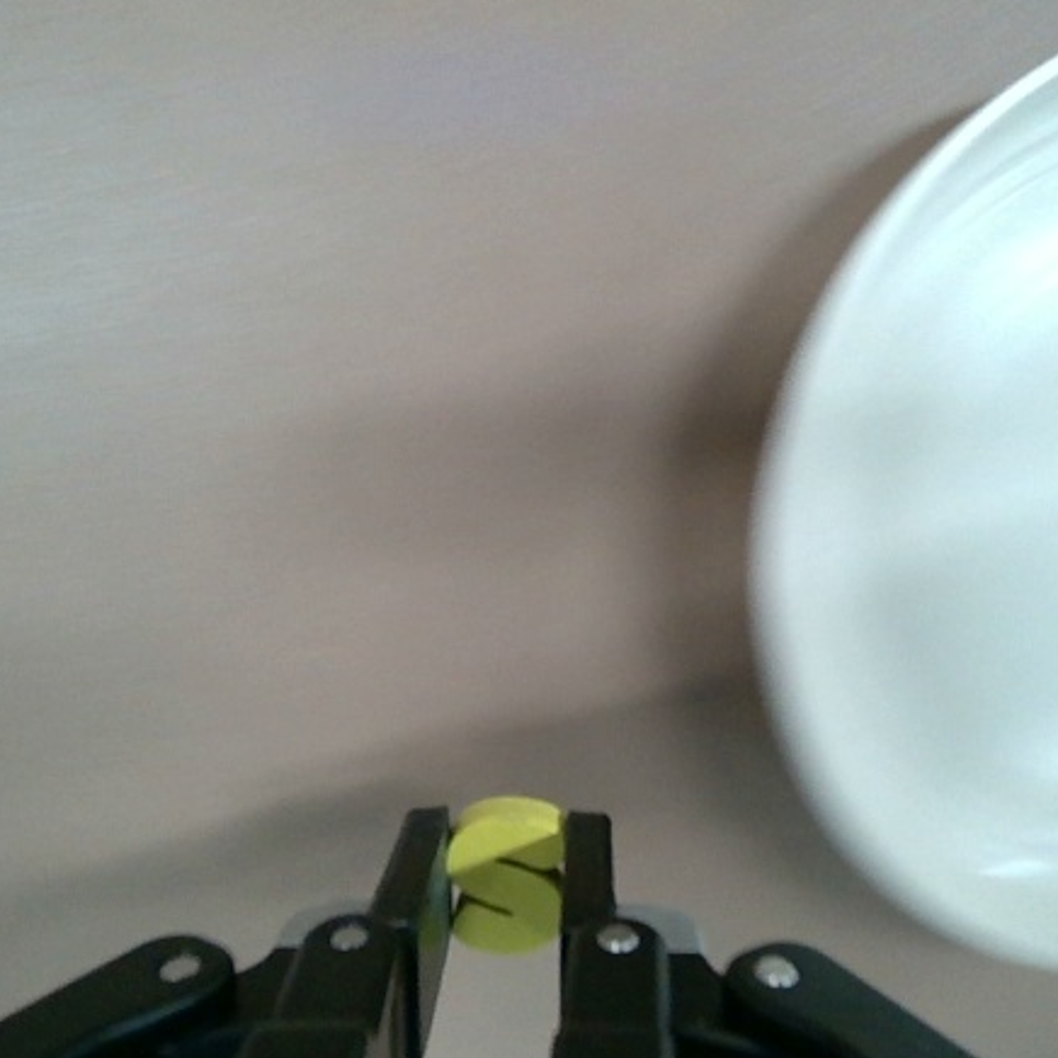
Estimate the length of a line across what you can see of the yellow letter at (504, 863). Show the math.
True size ≈ 2.4 cm
Edge pixels: (502, 954), (507, 797)
Size in the image = √((507 - 502)² + (954 - 797)²) = 157 px
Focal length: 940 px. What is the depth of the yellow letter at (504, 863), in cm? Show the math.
Distance = focal length · true size / size in the image = 940 · 2.4 / 157 = 14.4 cm
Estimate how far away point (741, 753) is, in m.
0.208
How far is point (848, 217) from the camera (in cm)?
18.8
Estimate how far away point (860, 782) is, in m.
0.192
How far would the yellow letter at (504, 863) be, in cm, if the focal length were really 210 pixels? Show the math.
Distance = focal length · true size / size in the image = 210 · 2.4 / 157 = 3.2 cm
